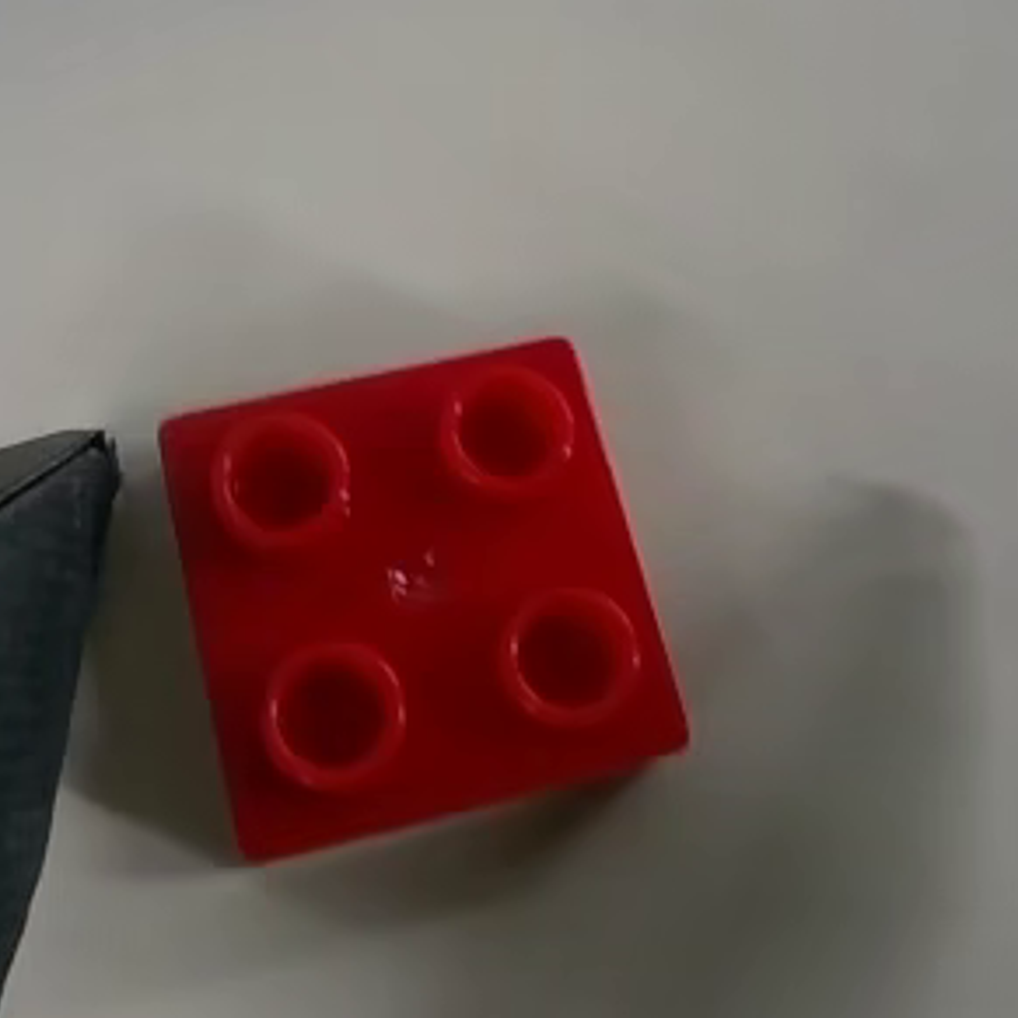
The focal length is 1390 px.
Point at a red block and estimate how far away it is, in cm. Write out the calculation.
Location: (418, 596)
Edges: (195, 646), (629, 538)
Span in pixels = √((629 - 195)² + (646 - 538)²) = 447 px
Real span ≈ 3.2 cm
Distance from the camera = focal length × real span / span in pixels = 1390 × 3.2 / 447 = 10.0 cm
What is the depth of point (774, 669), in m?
0.110
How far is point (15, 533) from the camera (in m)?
0.082
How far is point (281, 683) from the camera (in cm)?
9.4
